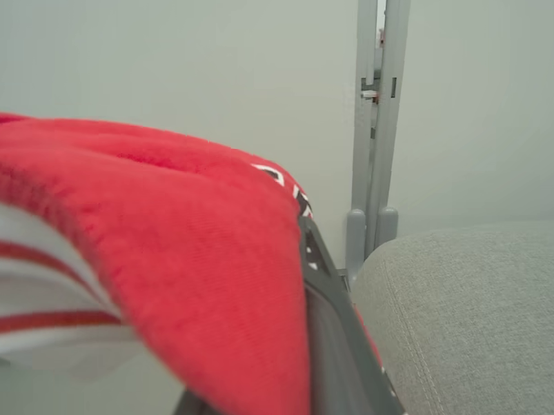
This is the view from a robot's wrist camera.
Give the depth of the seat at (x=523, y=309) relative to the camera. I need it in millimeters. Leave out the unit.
289

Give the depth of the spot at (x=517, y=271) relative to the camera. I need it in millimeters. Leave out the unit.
329

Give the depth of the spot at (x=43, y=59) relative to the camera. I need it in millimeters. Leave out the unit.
556

